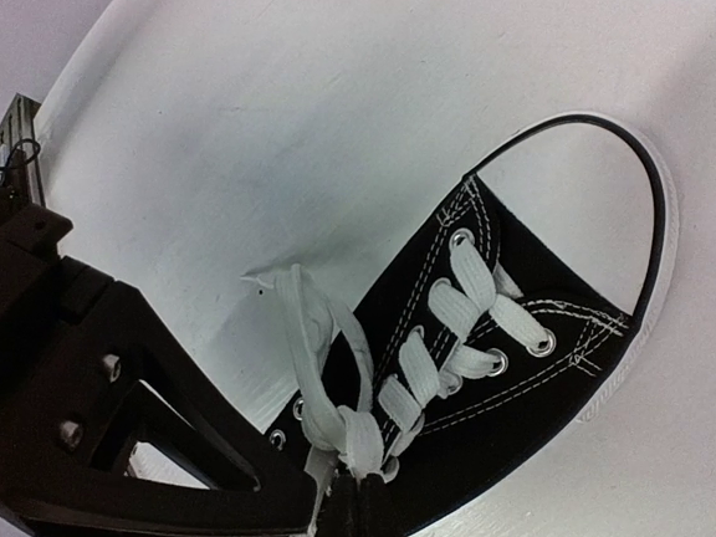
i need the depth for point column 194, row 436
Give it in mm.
129 millimetres.
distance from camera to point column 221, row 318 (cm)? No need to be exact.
22 centimetres.
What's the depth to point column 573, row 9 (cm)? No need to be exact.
16 centimetres.
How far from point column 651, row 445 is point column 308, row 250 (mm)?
171 millimetres.
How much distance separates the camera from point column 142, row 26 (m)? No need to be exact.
0.33 metres.
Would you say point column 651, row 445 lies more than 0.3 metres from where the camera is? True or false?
False.
